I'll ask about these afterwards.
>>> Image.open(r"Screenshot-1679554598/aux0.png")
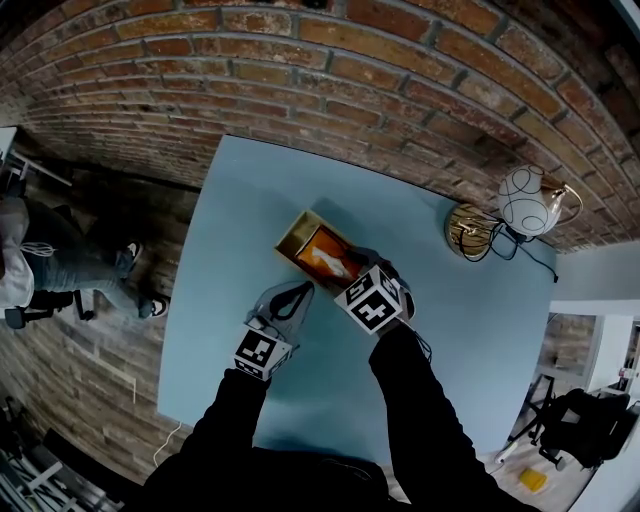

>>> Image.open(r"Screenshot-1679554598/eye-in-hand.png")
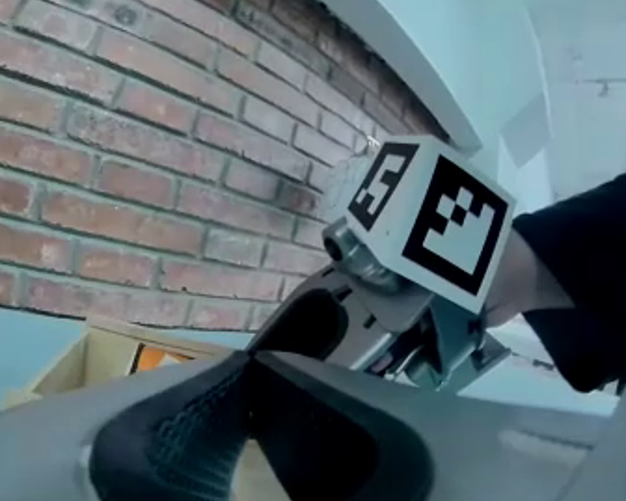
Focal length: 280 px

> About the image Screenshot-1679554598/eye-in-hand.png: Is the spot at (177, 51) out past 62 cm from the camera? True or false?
false
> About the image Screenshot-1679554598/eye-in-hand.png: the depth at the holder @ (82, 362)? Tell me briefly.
The depth is 17.0 cm.
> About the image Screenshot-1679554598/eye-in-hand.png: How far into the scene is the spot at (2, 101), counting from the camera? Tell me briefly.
18.4 cm from the camera.
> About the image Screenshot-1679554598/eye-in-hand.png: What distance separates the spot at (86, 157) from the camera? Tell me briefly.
About 27.8 cm.
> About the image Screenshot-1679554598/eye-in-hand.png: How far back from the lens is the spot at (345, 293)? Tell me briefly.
Depth: 18.4 cm.
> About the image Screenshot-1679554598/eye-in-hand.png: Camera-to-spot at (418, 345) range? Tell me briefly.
That's 16.3 cm.
